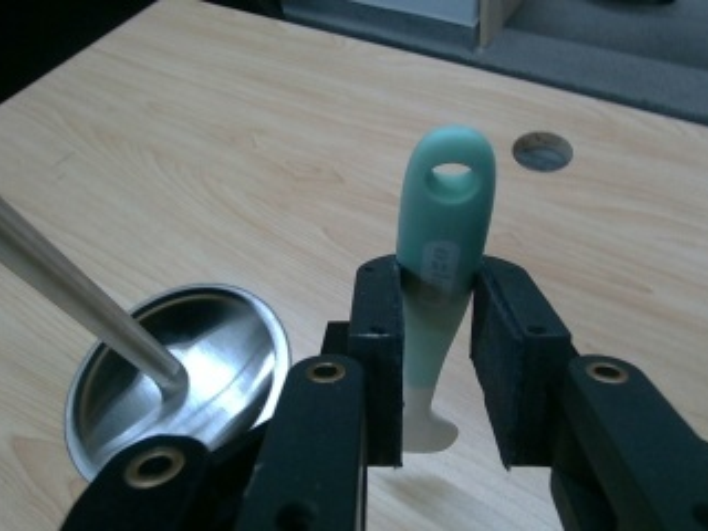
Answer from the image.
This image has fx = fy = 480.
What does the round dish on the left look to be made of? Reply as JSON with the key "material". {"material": "metal"}
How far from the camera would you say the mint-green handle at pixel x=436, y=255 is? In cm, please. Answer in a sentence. From the lens, the mint-green handle at pixel x=436, y=255 is about 9.7 cm away.
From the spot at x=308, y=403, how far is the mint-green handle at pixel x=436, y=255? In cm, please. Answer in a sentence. The real-world distance between the spot at x=308, y=403 and the mint-green handle at pixel x=436, y=255 is approximately 4.5 cm.
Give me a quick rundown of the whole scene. A black two-jaw gripper is positioned around a mint-green handle with a hole near its top and a whitish lower end. To the left is a shiny round dish with a rod reaching into it. The tabletop has a light wood grain and a round hole toward the back, with a grey area beyond its edge.
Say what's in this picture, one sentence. Two black gripper jaws are either side of an upright mint-green handle over a light wood-grain tabletop, with a shiny round dish and rod at the left.
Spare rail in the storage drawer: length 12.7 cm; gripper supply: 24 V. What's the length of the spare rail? The spare rail is 12.7 cm long.
